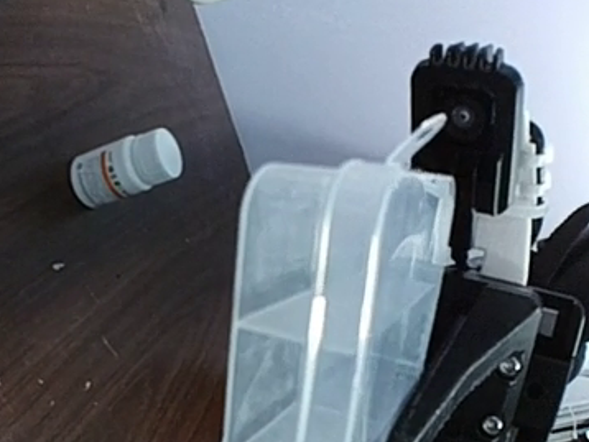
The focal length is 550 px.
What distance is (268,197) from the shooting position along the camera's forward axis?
3.38 inches

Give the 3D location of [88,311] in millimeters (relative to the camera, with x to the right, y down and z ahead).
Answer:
(-112, 48, 283)

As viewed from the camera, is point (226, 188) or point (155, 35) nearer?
point (155, 35)

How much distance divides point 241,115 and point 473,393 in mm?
555

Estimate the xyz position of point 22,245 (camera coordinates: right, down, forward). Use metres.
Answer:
(-0.131, 0.010, 0.245)

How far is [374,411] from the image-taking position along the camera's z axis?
0.097 m

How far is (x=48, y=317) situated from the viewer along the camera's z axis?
252 mm

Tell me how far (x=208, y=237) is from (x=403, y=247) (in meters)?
0.385

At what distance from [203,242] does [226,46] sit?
11.85 inches

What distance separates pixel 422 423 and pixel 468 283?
65 millimetres

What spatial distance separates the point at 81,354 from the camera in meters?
0.268

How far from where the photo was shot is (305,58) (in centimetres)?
63.8

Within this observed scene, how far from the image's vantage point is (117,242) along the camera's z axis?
33.0 cm

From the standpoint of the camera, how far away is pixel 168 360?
0.351 metres

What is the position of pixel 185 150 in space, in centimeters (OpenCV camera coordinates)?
(-9.2, -6.1, 46.3)

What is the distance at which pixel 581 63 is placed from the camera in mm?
583

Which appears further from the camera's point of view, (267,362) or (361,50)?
(361,50)

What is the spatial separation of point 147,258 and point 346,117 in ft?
1.188

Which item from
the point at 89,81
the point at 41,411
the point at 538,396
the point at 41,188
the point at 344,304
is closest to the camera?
the point at 344,304

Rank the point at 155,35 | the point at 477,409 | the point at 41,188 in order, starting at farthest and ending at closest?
1. the point at 155,35
2. the point at 41,188
3. the point at 477,409

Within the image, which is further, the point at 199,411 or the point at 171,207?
the point at 171,207

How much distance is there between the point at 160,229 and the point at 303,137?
1.029 ft

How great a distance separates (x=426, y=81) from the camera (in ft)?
0.571
